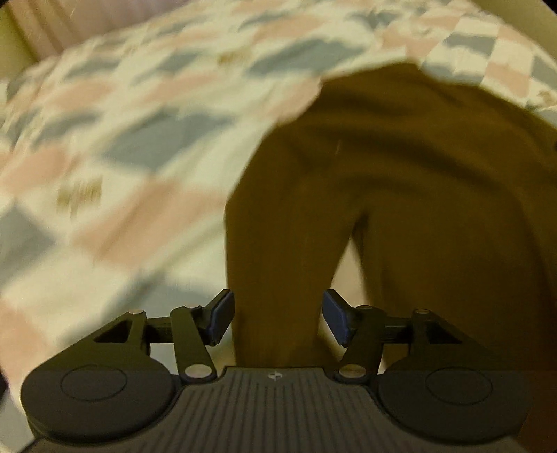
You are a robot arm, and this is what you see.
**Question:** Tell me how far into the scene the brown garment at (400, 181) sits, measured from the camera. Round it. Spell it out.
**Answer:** Nine inches

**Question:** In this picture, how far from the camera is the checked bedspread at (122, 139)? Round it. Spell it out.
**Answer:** Twelve inches

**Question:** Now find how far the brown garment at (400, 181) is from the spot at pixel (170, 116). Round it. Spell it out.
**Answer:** Twelve inches

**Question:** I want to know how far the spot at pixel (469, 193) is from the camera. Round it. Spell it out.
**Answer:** Eight inches

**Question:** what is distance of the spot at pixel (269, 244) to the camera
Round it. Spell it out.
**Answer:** Nine inches

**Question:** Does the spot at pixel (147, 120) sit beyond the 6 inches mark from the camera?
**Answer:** Yes

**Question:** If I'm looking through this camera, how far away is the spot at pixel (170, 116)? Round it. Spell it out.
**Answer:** Thirteen inches

